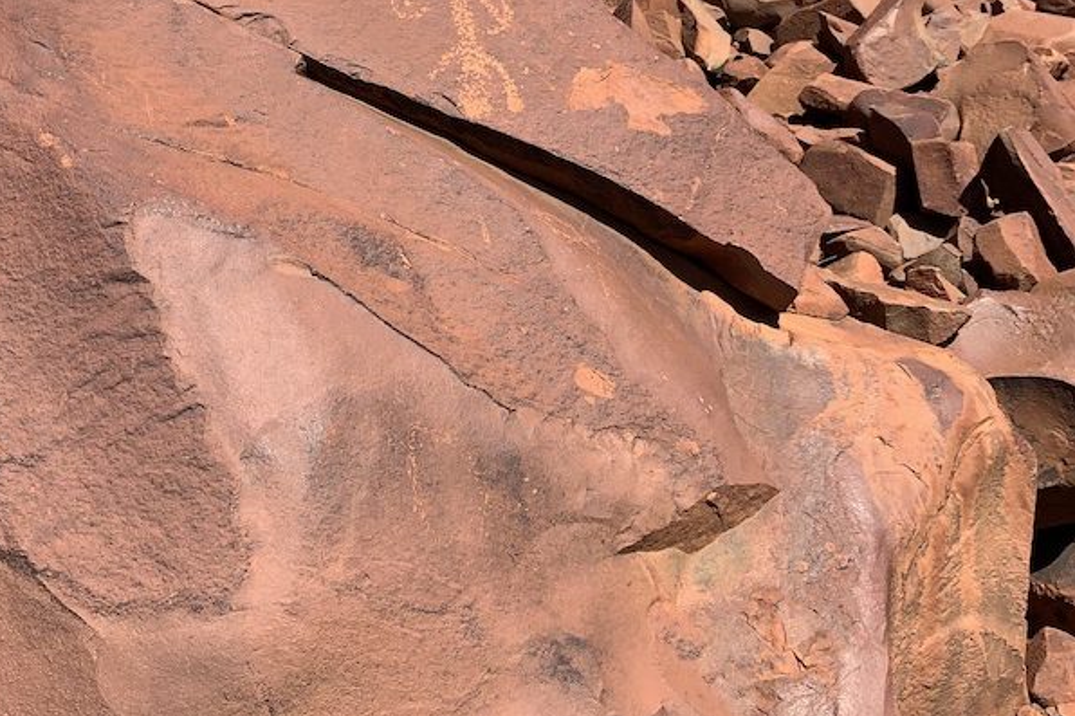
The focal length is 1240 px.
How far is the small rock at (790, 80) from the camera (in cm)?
436.7
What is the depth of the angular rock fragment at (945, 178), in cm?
375.6
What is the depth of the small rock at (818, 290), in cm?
294.1
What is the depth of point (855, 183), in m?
3.717
